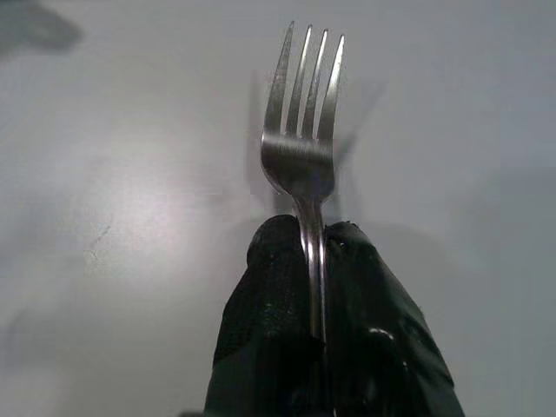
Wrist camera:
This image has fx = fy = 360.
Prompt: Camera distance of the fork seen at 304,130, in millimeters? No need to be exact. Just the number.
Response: 113

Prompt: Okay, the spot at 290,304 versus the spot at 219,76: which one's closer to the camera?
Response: spot at 290,304

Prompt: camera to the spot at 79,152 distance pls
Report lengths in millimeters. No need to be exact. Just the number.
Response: 119

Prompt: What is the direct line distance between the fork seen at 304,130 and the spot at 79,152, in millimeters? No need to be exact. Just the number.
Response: 77

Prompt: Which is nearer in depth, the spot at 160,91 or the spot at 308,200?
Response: spot at 308,200

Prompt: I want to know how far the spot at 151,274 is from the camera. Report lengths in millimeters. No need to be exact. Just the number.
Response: 107

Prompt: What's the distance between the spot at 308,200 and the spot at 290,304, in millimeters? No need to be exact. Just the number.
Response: 41

